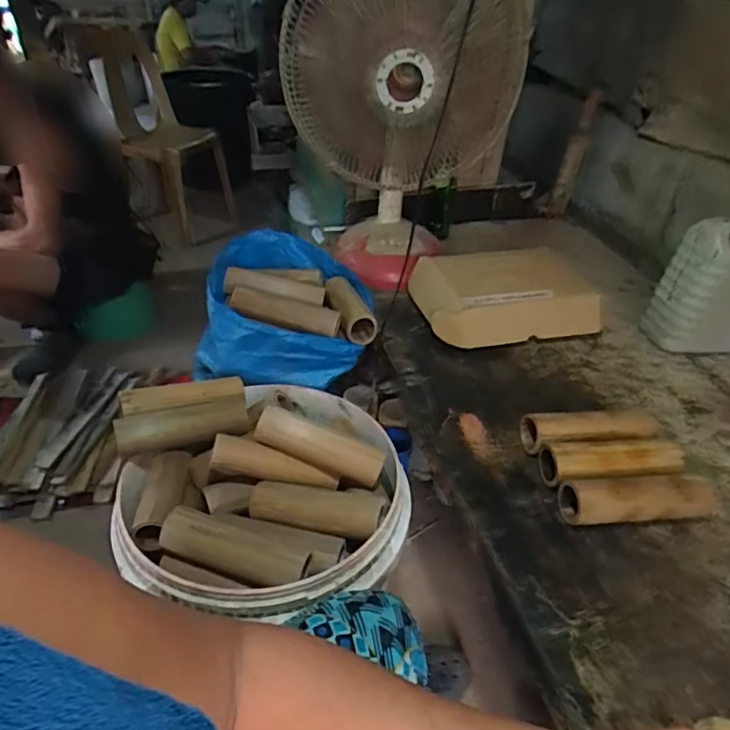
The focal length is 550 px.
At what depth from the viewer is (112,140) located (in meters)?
2.110

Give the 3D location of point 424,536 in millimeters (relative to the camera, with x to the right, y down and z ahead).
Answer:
(140, 404, 1287)

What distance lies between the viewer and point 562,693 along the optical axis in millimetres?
507

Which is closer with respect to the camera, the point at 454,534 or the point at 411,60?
the point at 411,60

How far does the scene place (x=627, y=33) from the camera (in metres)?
1.402

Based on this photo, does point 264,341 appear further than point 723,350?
No

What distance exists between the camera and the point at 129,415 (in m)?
0.777

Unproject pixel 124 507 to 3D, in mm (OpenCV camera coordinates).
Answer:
(-310, 184, 703)

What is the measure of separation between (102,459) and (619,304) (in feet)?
4.195

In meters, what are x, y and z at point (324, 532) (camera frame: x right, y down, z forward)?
(-0.053, 0.217, 0.705)

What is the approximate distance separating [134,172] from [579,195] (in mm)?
1802

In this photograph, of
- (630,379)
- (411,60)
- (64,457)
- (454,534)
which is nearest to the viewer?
(411,60)

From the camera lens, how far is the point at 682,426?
0.841 metres

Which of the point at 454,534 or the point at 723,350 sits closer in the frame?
the point at 723,350

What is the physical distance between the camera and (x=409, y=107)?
0.884 m

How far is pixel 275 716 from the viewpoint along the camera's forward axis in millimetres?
330

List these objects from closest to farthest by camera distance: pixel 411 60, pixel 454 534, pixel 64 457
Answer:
1. pixel 411 60
2. pixel 454 534
3. pixel 64 457

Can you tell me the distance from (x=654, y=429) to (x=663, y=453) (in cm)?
4.9

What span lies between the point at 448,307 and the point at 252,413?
1.202 feet

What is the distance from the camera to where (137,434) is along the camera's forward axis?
2.488 ft

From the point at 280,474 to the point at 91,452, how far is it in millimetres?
881

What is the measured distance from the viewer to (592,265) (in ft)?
4.159

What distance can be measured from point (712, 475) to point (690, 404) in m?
0.158
